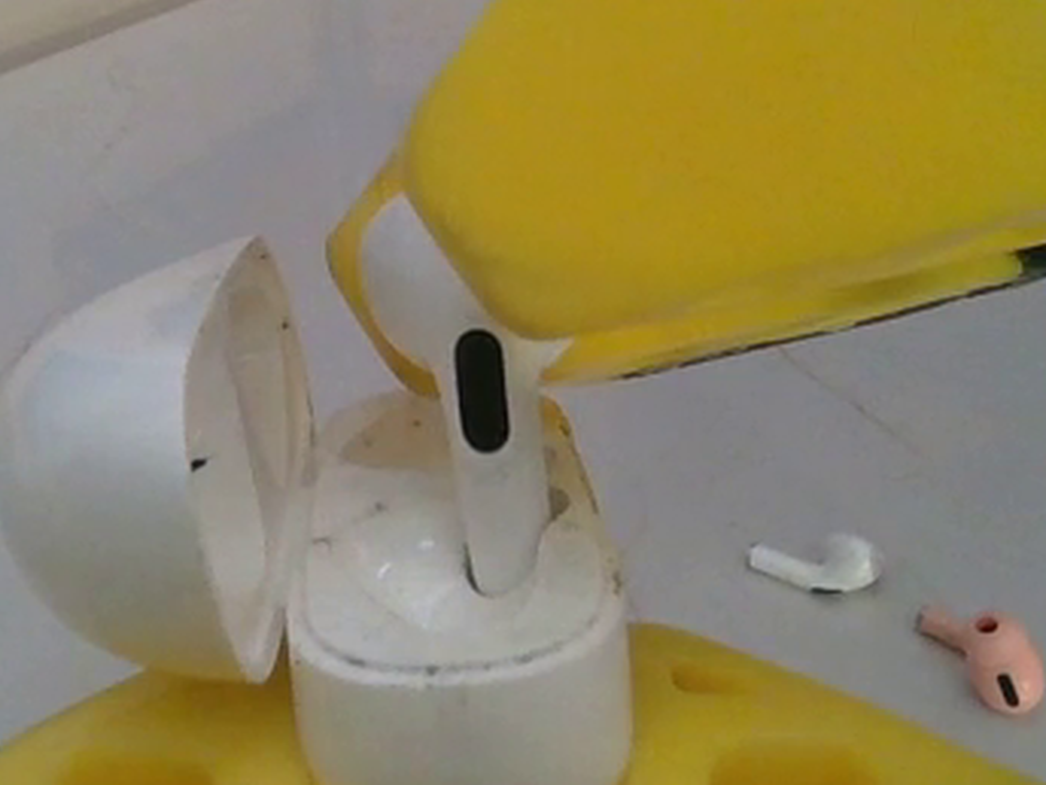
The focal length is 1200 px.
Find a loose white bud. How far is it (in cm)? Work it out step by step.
Location: (813, 576)
Edges: (749, 562), (880, 562)
Apparent size = 880 − 749 = 131 px
Physical size ≈ 3.2 cm
Depth = focal length × physical size / apparent size = 1200 × 3.2 / 131 = 29.3 cm
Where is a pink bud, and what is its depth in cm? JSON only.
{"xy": [986, 658], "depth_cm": 26.2}
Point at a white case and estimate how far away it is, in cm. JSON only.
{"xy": [454, 719], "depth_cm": 6.2}
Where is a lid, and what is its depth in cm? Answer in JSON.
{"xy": [162, 445], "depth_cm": 6.3}
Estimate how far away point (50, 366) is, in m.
0.070
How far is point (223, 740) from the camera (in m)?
0.070
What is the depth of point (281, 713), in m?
0.073
